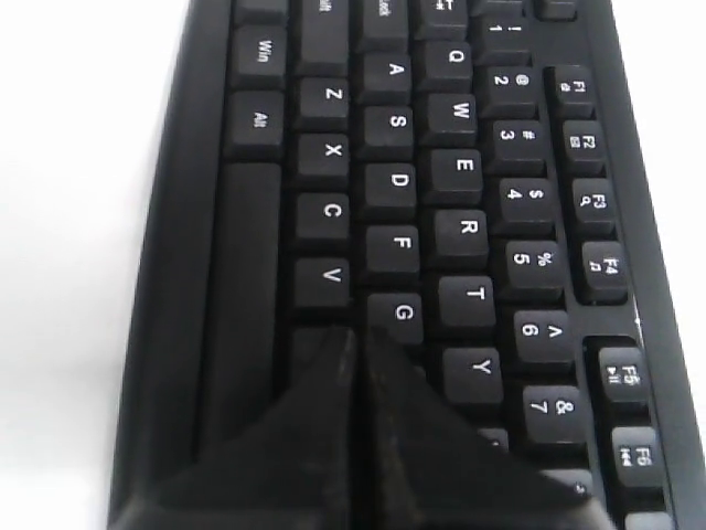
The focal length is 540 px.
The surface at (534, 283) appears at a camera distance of 6 inches.
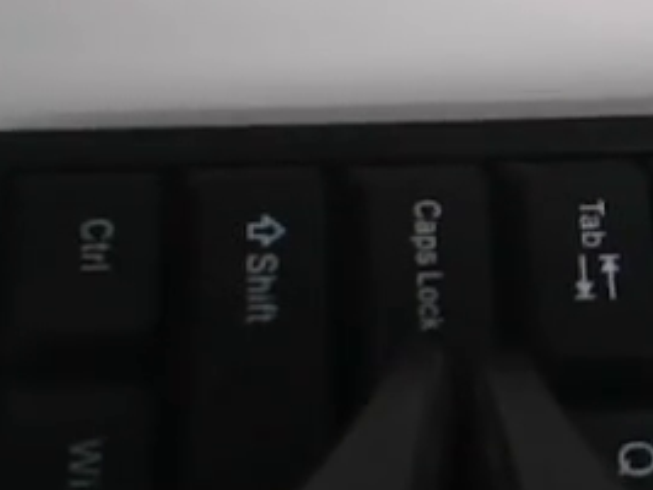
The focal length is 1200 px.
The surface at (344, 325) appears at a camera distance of 5 inches.
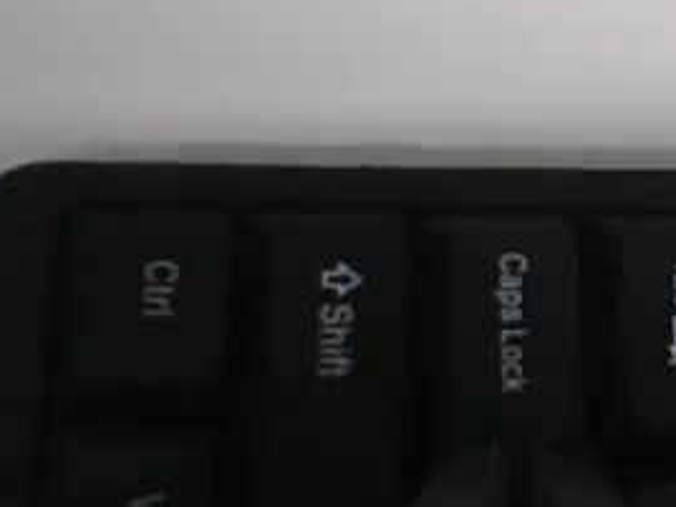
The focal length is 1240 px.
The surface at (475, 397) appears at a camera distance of 5 inches.
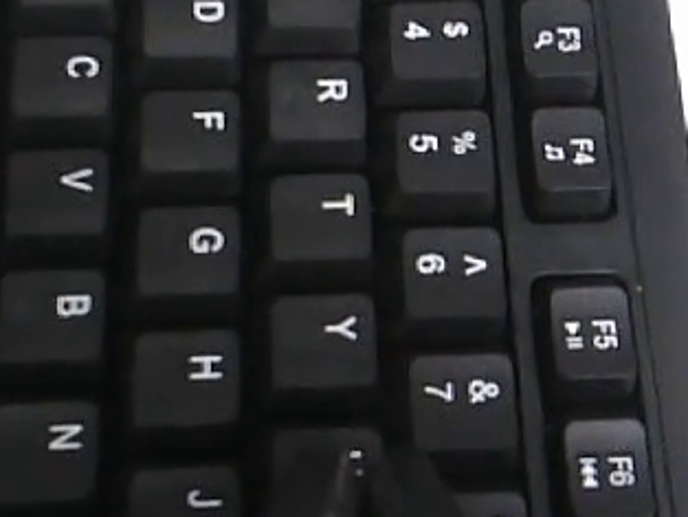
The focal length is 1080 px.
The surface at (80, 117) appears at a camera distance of 6 inches.
